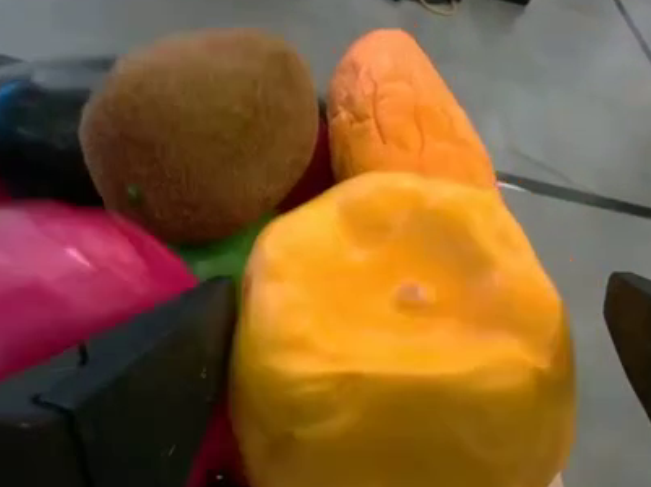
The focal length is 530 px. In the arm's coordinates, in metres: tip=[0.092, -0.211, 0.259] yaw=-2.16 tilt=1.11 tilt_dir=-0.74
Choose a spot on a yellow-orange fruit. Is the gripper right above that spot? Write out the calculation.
Yellow-orange fruit: pixel (403, 336)
Where the gripper would land: (437, 301)
Gap right in the image ≈ -0.008 m
Gap up in the image ≈ -0.010 m
Image right, in the arm's axes = (cos(yaw), sin(yaw)) = (cos(-2.16), sin(-2.16)) = (-0.556, -0.831)
Image up, in the arm's axes = (-sin(yaw), cos(yaw)) = (0.831, -0.556)
Move = gap right × image right + gap up × image up = -0.008 × (-0.556, -0.831) + (-0.010) × (0.831, -0.556) = (-0.004, 0.012) m
New position = tip + move = (0.092, -0.211) + (-0.004, 0.012) = (0.088, -0.199) m
Length of the move = √((-0.004)² + 0.012²) = 0.013 m
Lined up (within 0.02 m)? 0.013 < 0.02, so yes
